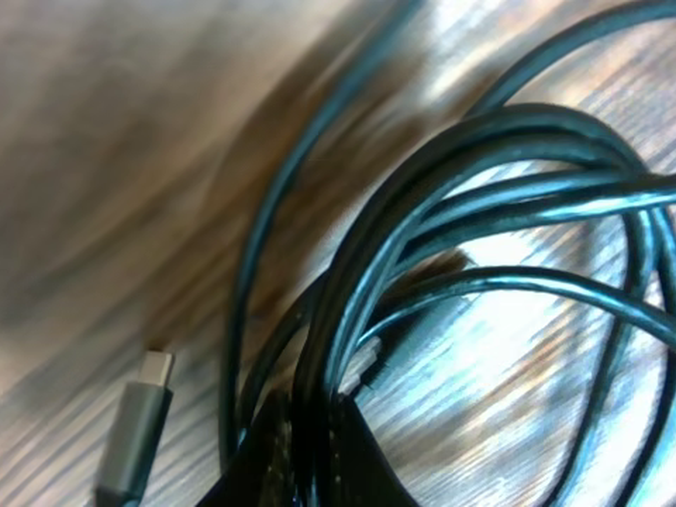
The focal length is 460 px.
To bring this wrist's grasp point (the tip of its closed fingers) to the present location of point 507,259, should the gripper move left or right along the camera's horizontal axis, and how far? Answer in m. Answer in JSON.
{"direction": "right", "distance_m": 0.043}

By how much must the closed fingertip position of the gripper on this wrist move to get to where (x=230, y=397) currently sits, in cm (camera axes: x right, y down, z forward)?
(-2.1, 0.0, 1.2)

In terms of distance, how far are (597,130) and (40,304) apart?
0.117 meters

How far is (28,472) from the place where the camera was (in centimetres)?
11.4

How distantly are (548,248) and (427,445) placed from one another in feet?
0.208

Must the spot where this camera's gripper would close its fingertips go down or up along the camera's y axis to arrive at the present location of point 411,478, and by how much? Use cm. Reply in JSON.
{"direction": "down", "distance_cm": 3.1}

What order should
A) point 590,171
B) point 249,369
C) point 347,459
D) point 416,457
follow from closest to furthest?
point 347,459
point 590,171
point 249,369
point 416,457

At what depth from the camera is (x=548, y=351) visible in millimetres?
119

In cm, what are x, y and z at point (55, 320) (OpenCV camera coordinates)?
(-6.1, 1.5, 9.6)

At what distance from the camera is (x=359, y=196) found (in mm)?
94

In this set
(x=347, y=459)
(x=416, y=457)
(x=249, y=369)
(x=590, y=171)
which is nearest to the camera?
(x=347, y=459)

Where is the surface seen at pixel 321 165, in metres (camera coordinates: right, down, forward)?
(-0.003, -0.017, 0.090)

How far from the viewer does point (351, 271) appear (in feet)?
0.280

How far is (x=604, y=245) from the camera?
0.107m

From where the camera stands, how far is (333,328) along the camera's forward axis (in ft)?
0.280

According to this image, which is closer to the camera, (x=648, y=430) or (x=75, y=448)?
(x=75, y=448)

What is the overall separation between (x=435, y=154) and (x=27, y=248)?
0.269ft

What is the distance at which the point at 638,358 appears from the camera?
0.124 meters

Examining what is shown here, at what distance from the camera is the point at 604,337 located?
0.392ft

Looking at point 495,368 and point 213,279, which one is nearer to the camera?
point 213,279

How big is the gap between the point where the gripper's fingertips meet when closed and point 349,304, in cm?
2.7

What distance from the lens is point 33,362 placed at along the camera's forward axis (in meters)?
0.100

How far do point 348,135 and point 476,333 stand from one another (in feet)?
0.192

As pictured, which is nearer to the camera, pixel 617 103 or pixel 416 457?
pixel 617 103

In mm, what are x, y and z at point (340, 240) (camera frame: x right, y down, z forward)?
(0, -3, 98)

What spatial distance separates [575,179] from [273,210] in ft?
0.189

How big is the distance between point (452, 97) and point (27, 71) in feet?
0.250
